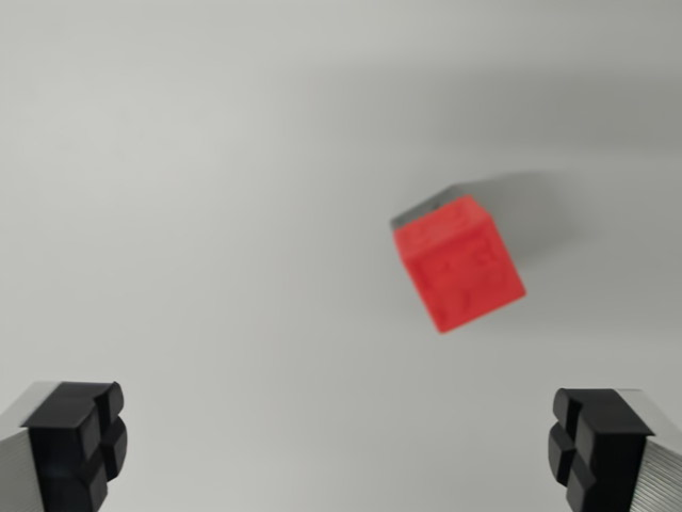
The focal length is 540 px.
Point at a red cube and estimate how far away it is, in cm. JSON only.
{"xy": [455, 258], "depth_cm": 30.3}
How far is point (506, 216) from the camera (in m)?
0.399
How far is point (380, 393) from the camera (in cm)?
44.3
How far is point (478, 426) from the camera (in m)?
0.451
